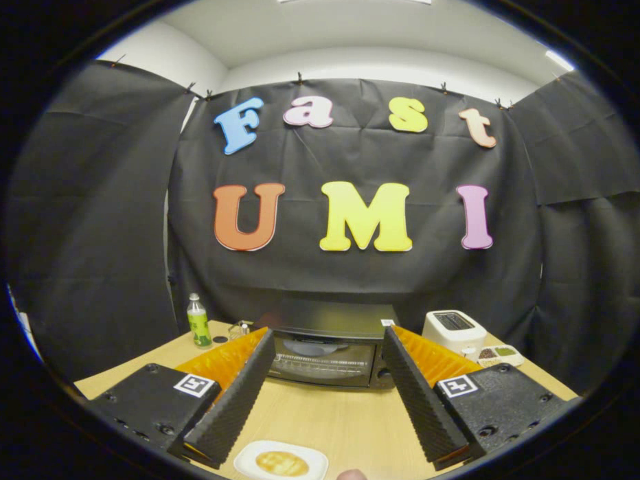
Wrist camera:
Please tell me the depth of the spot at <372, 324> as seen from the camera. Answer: approximately 443 millimetres
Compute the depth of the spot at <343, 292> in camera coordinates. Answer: approximately 766 millimetres
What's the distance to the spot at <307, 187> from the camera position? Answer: approximately 868 millimetres
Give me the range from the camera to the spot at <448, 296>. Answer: approximately 743 millimetres
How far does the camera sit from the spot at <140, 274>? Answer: approximately 697 millimetres
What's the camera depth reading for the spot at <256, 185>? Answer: approximately 881 millimetres
